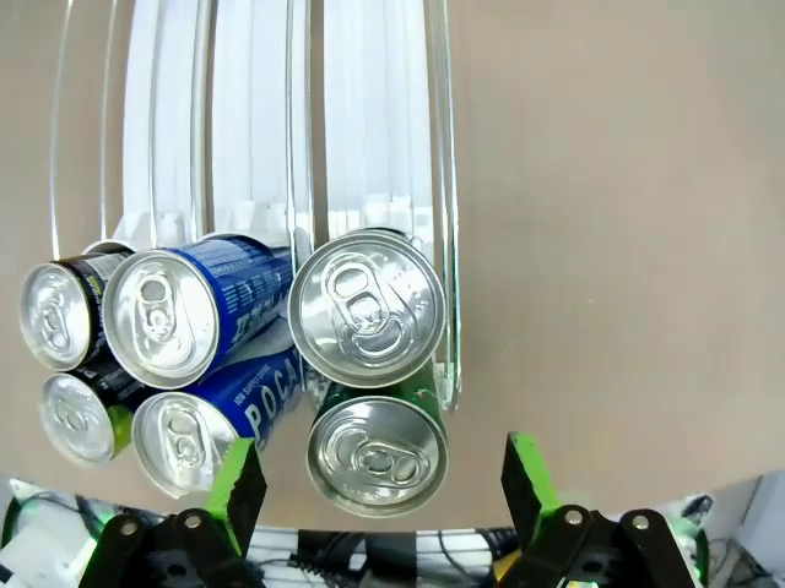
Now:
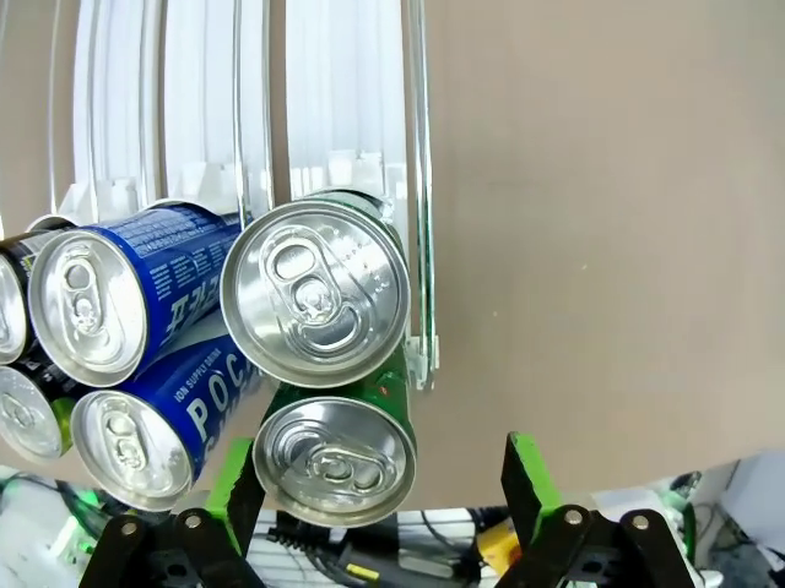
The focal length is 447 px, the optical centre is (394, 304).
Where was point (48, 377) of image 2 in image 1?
[105, 386]
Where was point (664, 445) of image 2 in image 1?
[673, 467]
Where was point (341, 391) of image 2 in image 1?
[386, 391]
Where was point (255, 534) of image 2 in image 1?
[275, 562]
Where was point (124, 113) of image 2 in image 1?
[173, 152]
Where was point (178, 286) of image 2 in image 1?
[242, 304]
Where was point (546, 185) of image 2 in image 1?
[557, 225]
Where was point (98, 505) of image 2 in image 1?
hidden
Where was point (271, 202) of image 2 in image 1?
[312, 239]
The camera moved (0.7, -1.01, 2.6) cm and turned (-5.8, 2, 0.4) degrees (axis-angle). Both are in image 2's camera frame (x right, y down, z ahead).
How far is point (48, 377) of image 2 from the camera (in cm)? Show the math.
In image 1: (105, 386)
Lens distortion: too large to triangulate
Depth by eye ~ 14.9 cm
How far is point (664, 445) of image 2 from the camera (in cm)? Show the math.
In image 1: (673, 467)
Lens distortion: too large to triangulate
Depth by eye ~ 30.2 cm
